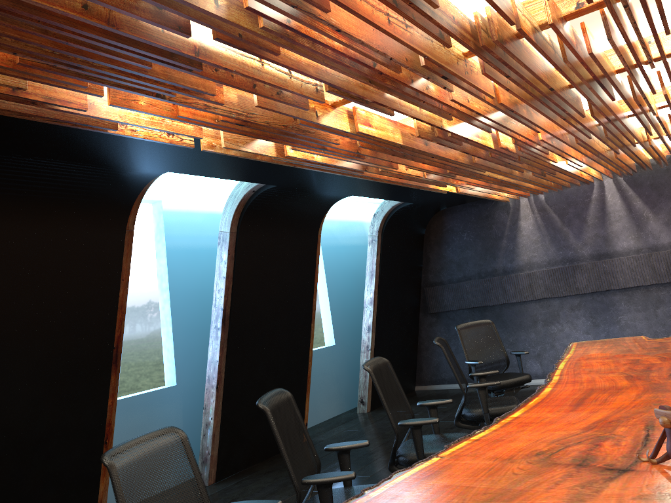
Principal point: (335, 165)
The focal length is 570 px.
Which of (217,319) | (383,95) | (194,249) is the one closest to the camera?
(383,95)

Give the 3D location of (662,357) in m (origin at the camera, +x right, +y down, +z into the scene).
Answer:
(2.89, 1.70, 5.08)

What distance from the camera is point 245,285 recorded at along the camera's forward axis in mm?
6635

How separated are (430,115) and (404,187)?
3.20 metres

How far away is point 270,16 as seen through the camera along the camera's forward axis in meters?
2.46

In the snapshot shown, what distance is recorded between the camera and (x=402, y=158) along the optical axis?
17.5 feet

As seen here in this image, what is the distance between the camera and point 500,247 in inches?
382

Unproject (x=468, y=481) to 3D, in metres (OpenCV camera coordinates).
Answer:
(0.61, 1.45, 2.65)

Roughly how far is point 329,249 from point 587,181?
171 inches

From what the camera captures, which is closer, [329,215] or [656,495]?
[656,495]

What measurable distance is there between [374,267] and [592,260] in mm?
3352

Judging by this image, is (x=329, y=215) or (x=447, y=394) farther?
(x=329, y=215)

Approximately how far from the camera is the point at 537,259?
9.33 m

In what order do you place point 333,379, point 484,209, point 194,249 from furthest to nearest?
point 484,209
point 333,379
point 194,249

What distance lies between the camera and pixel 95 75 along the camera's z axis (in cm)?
276

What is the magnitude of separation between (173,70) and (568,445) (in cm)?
280

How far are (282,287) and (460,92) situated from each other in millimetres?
4026

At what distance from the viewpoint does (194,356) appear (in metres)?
7.09

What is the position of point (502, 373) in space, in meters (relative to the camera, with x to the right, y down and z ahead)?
(2.04, 2.54, 7.01)

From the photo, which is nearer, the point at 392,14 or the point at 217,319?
the point at 392,14

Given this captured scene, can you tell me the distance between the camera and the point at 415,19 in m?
2.71

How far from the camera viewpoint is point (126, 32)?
241 centimetres

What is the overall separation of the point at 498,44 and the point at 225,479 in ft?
18.6
